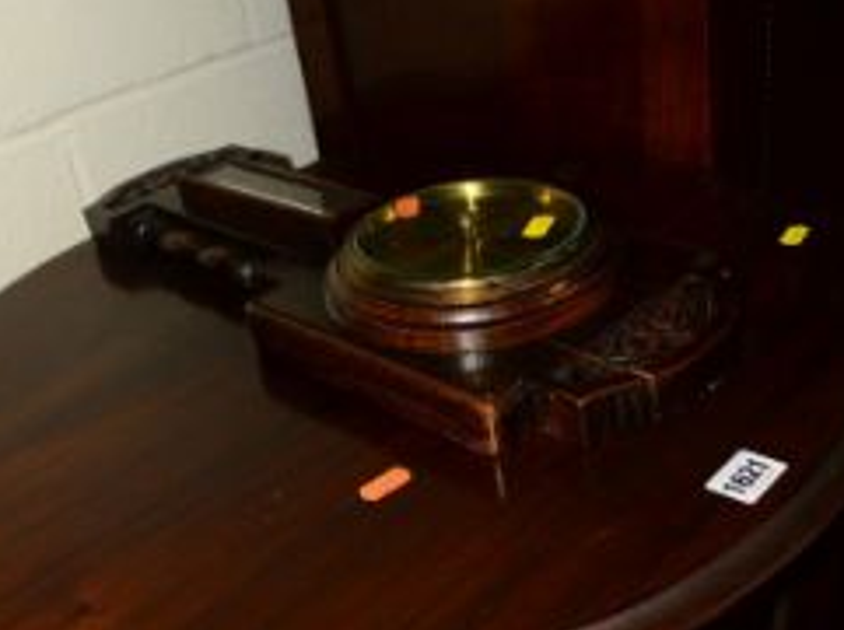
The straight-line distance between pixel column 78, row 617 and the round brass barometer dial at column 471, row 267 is 361 millimeters.
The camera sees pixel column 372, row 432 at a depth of 959 millimeters.
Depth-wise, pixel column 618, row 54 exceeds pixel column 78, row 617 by 426 millimeters.
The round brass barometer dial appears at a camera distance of 984 millimeters.
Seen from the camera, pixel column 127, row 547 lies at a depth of 883 millimeters.
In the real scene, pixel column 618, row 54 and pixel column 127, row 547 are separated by 664 millimeters, point to point.
